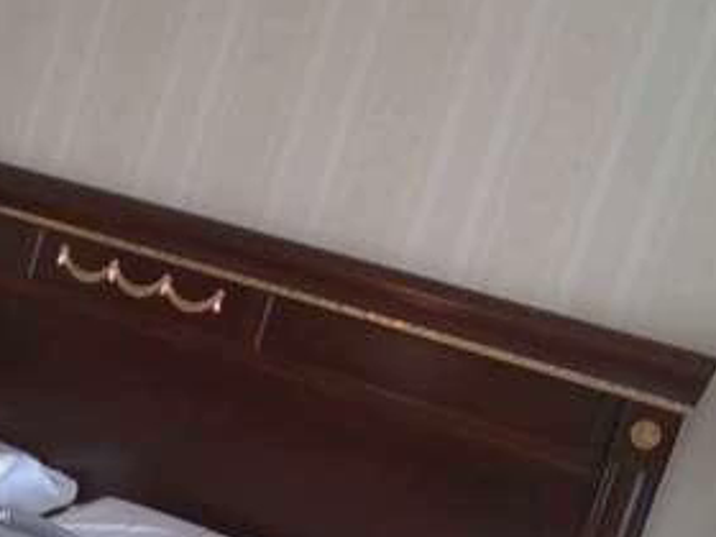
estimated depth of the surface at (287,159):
1.90 metres
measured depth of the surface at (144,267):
1.87 metres
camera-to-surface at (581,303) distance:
1.76 metres
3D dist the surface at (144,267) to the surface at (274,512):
0.52 metres
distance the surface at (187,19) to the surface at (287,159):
0.35 metres
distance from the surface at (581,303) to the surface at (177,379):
0.72 metres
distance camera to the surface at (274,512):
1.77 metres
